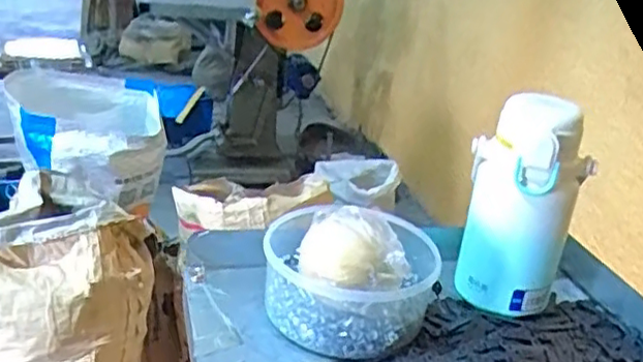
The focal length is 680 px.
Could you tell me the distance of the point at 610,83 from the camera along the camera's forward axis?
1.761 m

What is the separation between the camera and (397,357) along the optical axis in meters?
0.543

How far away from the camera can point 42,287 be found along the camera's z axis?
116.9cm

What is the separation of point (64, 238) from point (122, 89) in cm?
62.3

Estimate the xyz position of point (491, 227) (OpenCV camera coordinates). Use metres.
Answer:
(0.156, 0.042, 0.624)

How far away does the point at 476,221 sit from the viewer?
64.1cm

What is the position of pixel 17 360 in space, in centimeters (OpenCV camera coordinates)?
(-52.2, 30.8, 117.1)

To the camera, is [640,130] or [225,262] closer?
[225,262]

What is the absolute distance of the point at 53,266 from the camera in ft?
3.876

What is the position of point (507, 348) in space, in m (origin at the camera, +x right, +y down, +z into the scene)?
(0.153, 0.138, 0.563)

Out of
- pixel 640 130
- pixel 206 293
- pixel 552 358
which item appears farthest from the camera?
pixel 640 130

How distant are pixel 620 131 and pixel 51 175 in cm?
135.7

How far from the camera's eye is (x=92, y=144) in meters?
1.511

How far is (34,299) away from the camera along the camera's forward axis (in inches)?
45.78

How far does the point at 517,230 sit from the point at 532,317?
8.7 cm

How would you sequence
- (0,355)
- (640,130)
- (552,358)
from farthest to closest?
(640,130) → (0,355) → (552,358)

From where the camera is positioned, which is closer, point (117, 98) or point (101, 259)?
point (101, 259)

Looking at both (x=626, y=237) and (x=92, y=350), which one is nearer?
(x=92, y=350)

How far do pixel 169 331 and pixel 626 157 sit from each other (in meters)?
1.221

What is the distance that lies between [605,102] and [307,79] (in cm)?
137.9

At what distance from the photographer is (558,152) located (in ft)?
1.890

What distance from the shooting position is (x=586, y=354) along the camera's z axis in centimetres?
57.3

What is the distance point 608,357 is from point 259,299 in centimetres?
30.4
